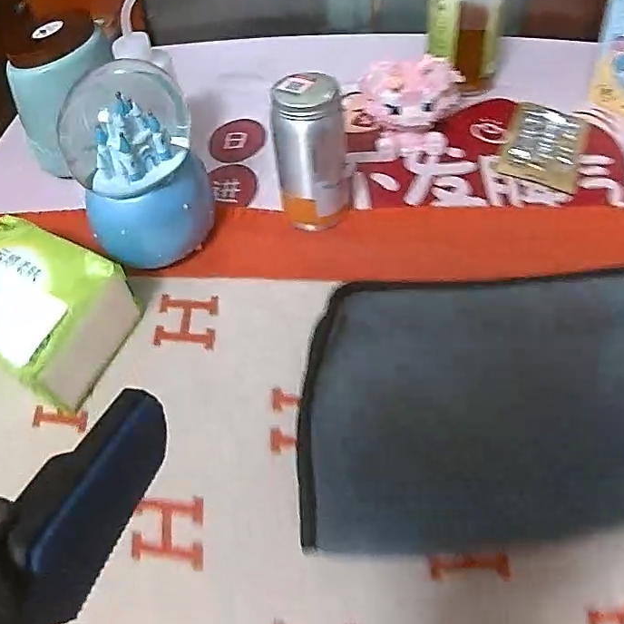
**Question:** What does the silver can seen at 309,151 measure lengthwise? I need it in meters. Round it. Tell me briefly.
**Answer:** 0.12 metres.

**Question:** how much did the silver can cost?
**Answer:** can't tell the price of the can from a photo.

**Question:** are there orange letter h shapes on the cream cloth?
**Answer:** yes, several of them

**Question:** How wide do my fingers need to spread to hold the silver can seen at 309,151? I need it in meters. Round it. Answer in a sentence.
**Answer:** I'd put it at 0.05 metres.

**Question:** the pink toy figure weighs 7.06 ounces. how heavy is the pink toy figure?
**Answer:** 7.06 ounces

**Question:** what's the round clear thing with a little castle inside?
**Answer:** a snow globe

